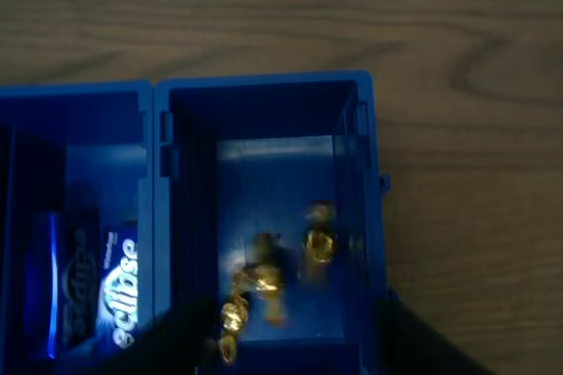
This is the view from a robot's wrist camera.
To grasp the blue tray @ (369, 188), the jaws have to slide right.
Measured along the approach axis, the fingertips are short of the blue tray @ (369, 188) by 5.8 centimetres.
